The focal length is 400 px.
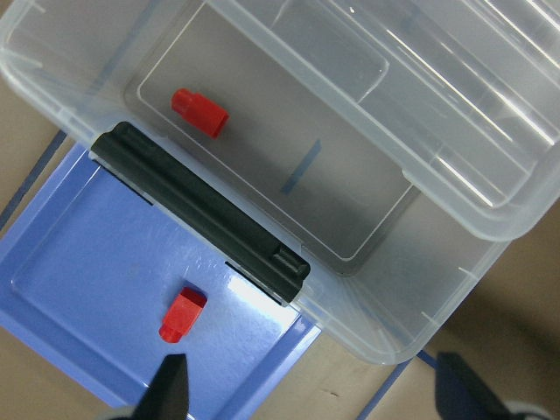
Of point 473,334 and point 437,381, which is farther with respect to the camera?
point 473,334

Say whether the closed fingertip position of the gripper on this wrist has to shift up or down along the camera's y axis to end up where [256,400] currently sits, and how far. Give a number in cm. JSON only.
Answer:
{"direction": "down", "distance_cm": 15.7}

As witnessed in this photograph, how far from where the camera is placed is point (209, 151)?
1.480ft

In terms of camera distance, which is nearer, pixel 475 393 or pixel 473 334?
pixel 475 393

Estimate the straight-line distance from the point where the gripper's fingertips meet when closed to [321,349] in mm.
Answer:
337

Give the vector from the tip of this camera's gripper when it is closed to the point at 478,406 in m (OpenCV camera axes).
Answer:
(0.042, -0.003, -0.048)

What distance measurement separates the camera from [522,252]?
0.478m

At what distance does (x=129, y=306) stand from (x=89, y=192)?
5.42 inches

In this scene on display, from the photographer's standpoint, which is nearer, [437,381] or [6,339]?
[437,381]

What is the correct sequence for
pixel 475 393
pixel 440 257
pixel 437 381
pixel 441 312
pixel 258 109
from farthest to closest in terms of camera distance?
pixel 258 109 → pixel 440 257 → pixel 441 312 → pixel 437 381 → pixel 475 393

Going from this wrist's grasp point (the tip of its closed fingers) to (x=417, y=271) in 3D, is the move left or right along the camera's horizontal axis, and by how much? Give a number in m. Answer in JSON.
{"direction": "right", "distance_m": 0.110}

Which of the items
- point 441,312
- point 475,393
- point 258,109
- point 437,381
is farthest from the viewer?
point 258,109

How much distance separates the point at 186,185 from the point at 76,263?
0.247 m

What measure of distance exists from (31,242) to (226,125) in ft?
0.817

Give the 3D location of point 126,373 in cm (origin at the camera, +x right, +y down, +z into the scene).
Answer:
(-18.3, 19.0, 47.0)

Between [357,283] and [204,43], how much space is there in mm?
312

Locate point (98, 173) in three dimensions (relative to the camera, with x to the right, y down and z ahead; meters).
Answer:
(-0.206, -0.040, 0.450)

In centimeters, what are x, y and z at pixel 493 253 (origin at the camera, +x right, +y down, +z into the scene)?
(15.6, 3.3, 30.1)

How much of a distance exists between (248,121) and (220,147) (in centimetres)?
4.3

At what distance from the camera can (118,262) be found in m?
0.459

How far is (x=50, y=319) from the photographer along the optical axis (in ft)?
1.505

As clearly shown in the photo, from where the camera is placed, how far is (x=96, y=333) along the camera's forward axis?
46.5 cm

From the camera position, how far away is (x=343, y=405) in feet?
1.593

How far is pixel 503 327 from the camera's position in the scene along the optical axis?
0.484m

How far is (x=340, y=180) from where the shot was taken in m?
0.461

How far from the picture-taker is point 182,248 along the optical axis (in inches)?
18.19
